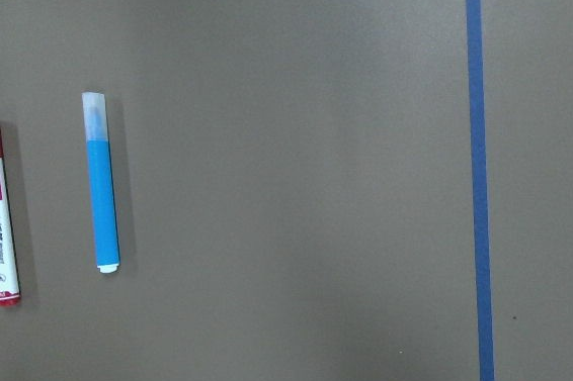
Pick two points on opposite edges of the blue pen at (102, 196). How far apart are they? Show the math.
True size ≈ 13.3 cm
Edges: (93, 93), (109, 271)
Size in pixels = √((109 − 93)² + (271 − 93)²) = 179 px
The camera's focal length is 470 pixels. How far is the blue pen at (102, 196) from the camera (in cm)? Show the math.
Depth = focal length × true size ÷ size in pixels = 470 × 13.3 ÷ 179 = 34.9 cm
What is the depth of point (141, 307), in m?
0.357
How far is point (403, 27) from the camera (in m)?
0.335
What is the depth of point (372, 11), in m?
0.337
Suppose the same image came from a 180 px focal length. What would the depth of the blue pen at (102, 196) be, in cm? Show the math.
Depth = focal length × true size ÷ size in pixels = 180 × 13.3 ÷ 179 = 13.4 cm
